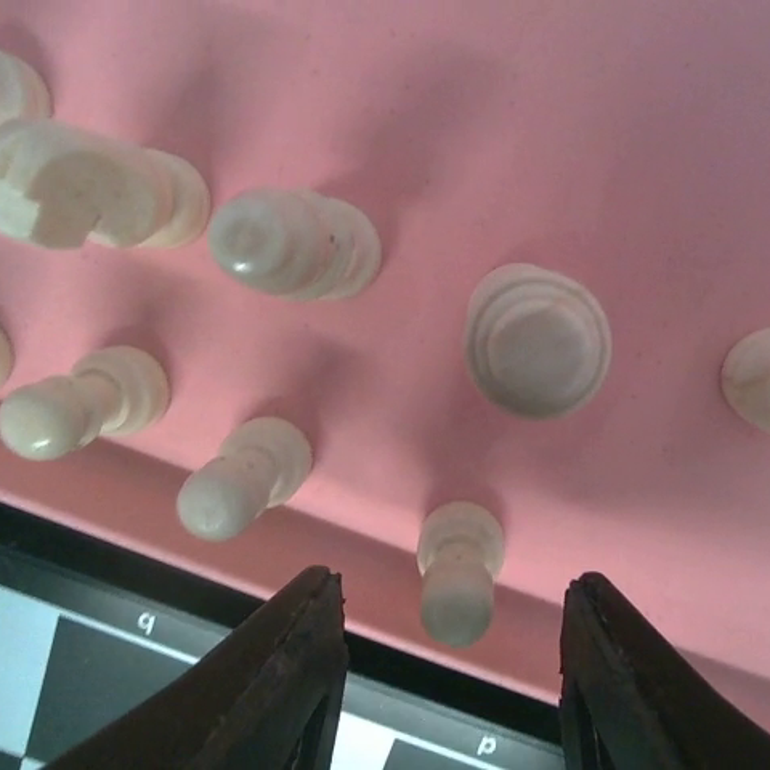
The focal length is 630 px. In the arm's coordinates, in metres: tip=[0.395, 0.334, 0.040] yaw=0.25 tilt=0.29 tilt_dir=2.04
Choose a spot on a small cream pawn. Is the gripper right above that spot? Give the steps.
Small cream pawn: at (263, 464)
Spot straight below the gripper: (458, 606)
Offset right in the image ≈ -0.031 m
Offset up in the image ≈ 0.019 m
Image right, in the arm's axes = (cos(yaw), sin(yaw)) = (cos(0.25), sin(0.25)) = (0.969, 0.247)
Image up, in the arm's axes = (-sin(yaw), cos(yaw)) = (-0.247, 0.969)
Move = offset right × image right + offset up × image up = -0.031 × (0.969, 0.247) + 0.019 × (-0.247, 0.969) = (-0.035, 0.011) m
New position = tip + move = (0.395, 0.334) + (-0.035, 0.011) = (0.360, 0.345) m
Distance to move = √((-0.035)² + 0.011²) = 0.037 m
Lined up (within 0.02 m)? 0.037 ≥ 0.02, so no
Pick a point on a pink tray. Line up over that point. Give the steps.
Pink tray: at (737, 167)
Spot straight below the gripper: (458, 606)
Offset right in the image ≈ 0.044 m
Offset up in the image ≈ 0.067 m
Image right, in the arm's axes = (cos(yaw), sin(yaw)) = (cos(0.25), sin(0.25)) = (0.969, 0.247)
Image up, in the arm's axes = (-sin(yaw), cos(yaw)) = (-0.247, 0.969)
Move = offset right × image right + offset up × image up = 0.044 × (0.969, 0.247) + 0.067 × (-0.247, 0.969) = (0.026, 0.076) m
New position = tip + move = (0.395, 0.334) + (0.026, 0.076) = (0.421, 0.410) m
Distance to move = √(0.026² + 0.076²) = 0.080 m
Lined up to begin with (within 0.02 m)? 0.080 ≥ 0.02, so no
